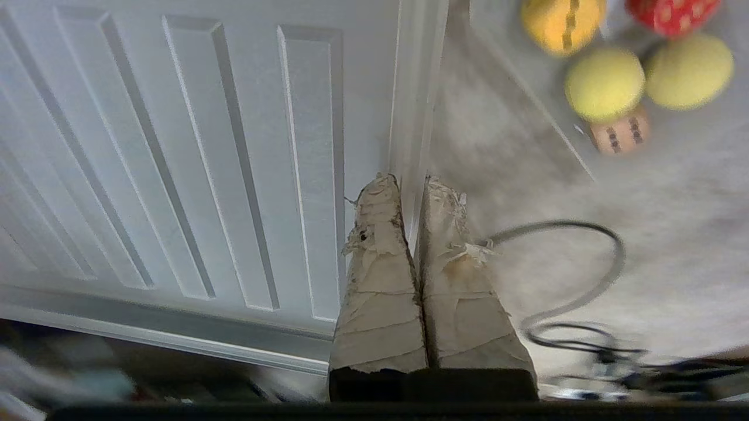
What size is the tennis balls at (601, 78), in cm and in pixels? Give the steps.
Actual size ≈ 6.7 cm
Endpoints: (586, 54), (624, 113)
Apparent size = √((624 − 586)² + (113 − 54)²) = 70 px
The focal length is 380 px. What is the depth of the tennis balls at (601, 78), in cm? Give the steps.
Distance from the camera = focal length × actual size ÷ apparent size = 380 × 6.7 ÷ 70 = 36.4 cm
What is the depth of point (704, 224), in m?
0.536
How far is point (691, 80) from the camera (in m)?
0.334
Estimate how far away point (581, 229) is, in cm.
53.9
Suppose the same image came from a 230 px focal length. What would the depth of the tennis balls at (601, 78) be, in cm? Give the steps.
Distance from the camera = focal length × actual size ÷ apparent size = 230 × 6.7 ÷ 70 = 22.0 cm
